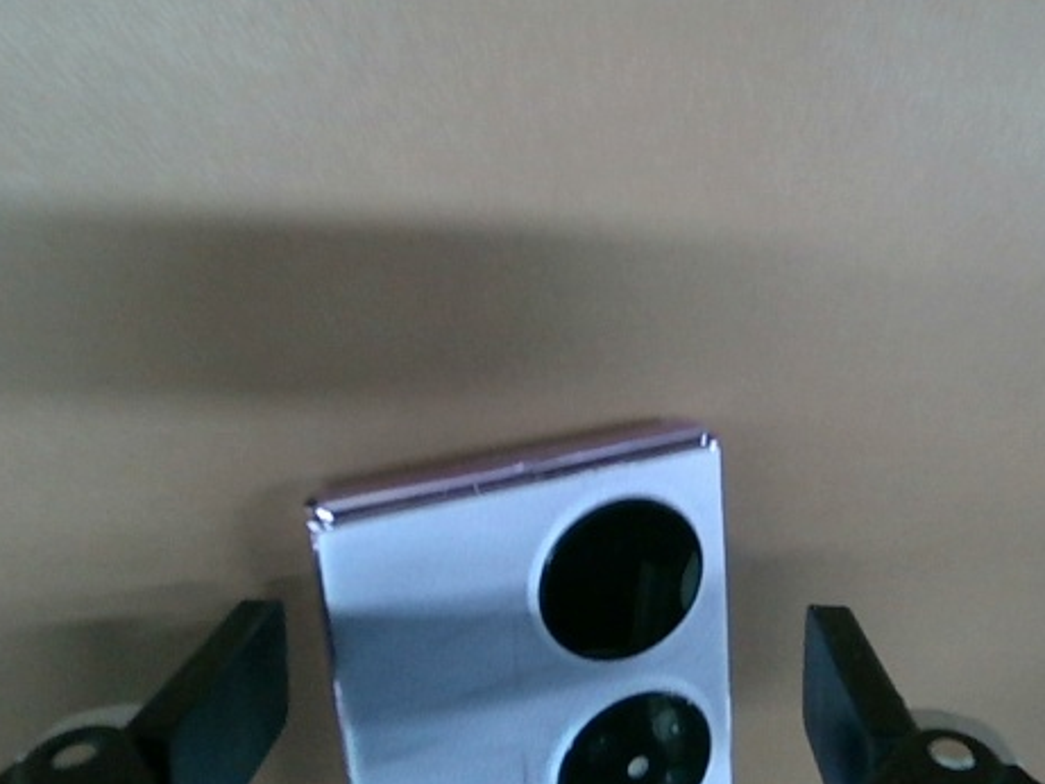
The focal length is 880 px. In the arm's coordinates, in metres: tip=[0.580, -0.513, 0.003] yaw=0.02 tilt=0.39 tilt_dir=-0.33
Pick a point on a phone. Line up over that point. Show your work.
Phone: pixel (440, 624)
Going straight down, the gripper lands at: (548, 625)
Error right in the picture ~ -0.021 m
Error up in the picture ~ 0.009 m
Picture right, in the arm's axes = (cos(yaw), sin(yaw)) = (cos(0.02), sin(0.02)) = (1.000, 0.020)
Picture up, in the arm's axes = (-sin(yaw), cos(yaw)) = (-0.020, 1.000)
Move = error right * picture right + error up * picture up = -0.021 * (1.000, 0.020) + 0.009 * (-0.020, 1.000) = (-0.021, 0.009) m
Goal = tip + move = (0.580, -0.513) + (-0.021, 0.009) = (0.559, -0.504) m
Distance to move = sqrt((-0.021)**2 + 0.009**2) = 0.023 m
Lined up already (within 0.02 m)? 0.023 >= 0.02, so no
